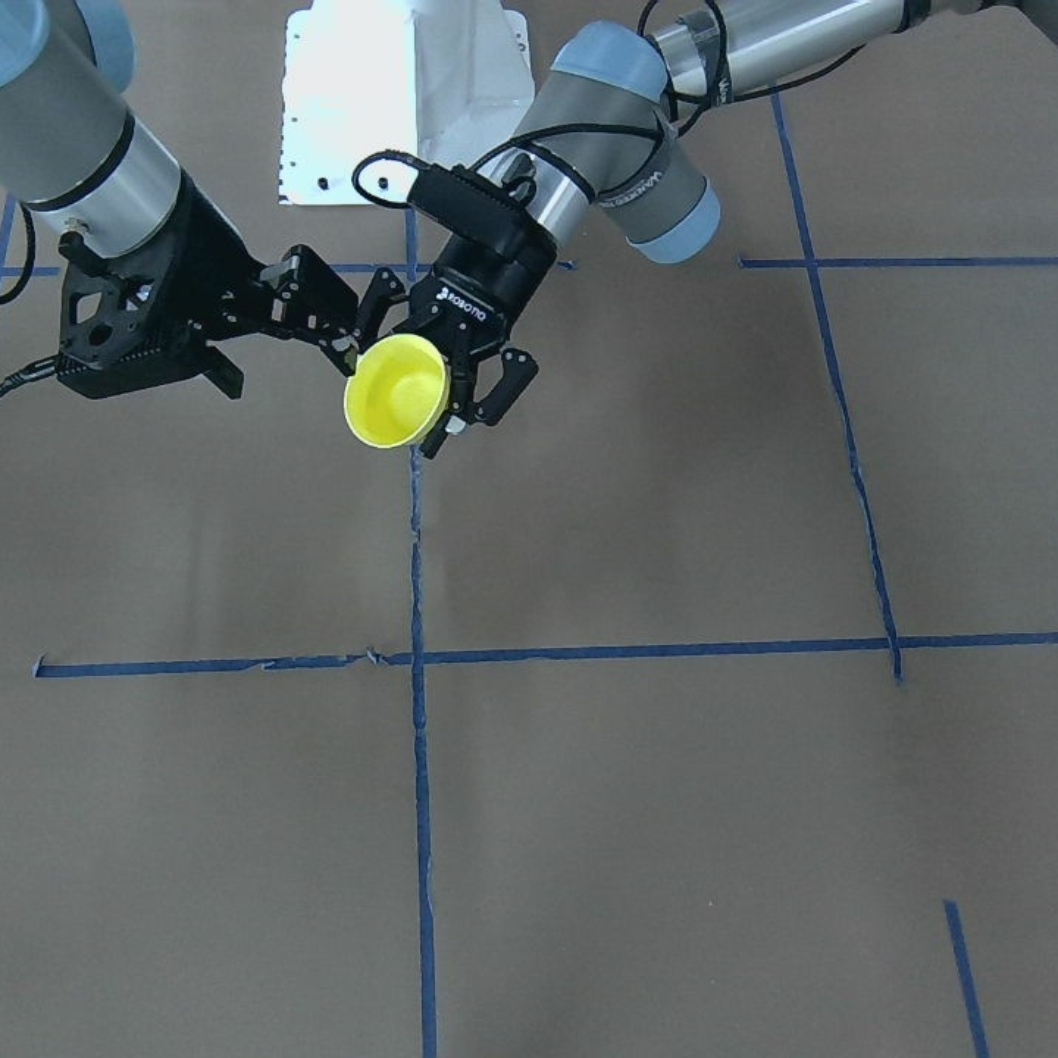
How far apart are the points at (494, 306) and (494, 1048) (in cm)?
53.2
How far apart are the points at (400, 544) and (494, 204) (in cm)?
29.9
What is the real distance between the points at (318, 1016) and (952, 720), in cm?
55.1
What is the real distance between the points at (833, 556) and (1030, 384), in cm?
28.5
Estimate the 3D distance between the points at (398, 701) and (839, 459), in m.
0.458
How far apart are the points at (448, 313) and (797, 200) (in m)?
0.506
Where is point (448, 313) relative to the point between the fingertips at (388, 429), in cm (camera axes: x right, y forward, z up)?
4.6, -1.7, 8.3
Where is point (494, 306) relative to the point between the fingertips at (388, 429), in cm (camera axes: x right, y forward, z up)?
7.9, -2.5, 8.7
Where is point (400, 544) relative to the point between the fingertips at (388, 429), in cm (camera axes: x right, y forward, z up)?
-0.1, 11.6, -8.7
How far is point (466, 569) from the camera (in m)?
0.871
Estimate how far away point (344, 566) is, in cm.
86.9
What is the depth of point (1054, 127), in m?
1.119
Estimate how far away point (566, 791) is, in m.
0.795
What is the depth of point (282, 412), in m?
0.924
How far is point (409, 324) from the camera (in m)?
0.745
